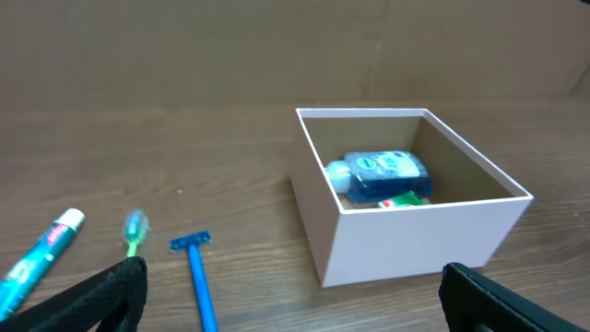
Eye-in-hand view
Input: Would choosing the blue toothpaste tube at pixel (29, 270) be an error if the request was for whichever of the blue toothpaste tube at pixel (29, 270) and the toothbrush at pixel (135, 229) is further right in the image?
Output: yes
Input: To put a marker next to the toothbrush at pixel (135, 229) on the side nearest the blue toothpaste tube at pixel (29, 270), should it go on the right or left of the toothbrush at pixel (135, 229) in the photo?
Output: left
